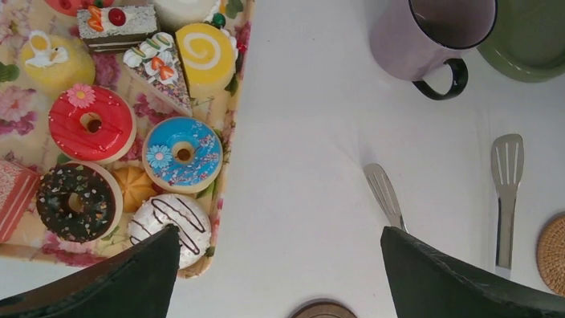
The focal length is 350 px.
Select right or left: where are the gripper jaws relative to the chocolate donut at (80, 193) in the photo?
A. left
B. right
B
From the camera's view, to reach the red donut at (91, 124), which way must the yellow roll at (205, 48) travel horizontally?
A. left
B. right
A
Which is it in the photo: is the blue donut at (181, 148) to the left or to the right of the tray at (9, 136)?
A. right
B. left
A
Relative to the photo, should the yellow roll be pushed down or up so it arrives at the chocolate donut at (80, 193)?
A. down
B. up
A
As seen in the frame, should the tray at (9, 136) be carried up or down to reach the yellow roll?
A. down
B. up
B
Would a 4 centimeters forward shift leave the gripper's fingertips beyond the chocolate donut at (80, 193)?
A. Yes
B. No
B
